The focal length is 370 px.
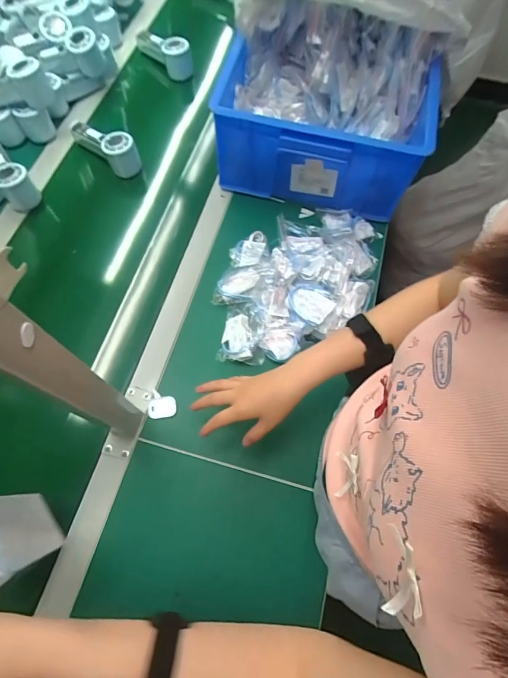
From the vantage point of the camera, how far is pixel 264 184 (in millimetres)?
677

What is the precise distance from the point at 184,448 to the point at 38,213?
1.735ft

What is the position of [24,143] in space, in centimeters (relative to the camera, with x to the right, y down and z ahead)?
(-45.3, -38.6, 73.5)

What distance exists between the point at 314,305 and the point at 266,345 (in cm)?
9.7

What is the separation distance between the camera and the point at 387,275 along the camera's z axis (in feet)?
4.113

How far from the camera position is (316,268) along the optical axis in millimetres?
598

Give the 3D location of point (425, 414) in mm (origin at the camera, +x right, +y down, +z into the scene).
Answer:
(109, 48, 237)

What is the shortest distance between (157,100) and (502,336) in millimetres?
1026

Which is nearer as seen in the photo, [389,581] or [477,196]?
[389,581]

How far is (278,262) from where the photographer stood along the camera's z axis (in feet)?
1.984

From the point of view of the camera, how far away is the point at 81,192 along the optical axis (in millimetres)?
853

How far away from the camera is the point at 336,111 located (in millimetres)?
702

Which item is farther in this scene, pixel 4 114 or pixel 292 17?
pixel 4 114

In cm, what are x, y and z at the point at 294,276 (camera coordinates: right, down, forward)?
(6.5, -10.0, 59.5)

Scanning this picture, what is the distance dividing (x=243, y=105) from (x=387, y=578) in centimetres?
68.7

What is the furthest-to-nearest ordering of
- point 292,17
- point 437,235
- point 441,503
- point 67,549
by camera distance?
point 437,235 > point 292,17 > point 67,549 > point 441,503

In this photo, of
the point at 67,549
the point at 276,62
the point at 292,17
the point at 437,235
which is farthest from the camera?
the point at 437,235

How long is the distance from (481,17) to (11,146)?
3.103 feet

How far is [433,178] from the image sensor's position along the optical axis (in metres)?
0.991

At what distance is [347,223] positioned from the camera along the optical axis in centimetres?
64.7

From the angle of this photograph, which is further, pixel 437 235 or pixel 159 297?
pixel 437 235

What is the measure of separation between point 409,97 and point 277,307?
1.365ft

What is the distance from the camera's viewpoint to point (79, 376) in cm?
33.2
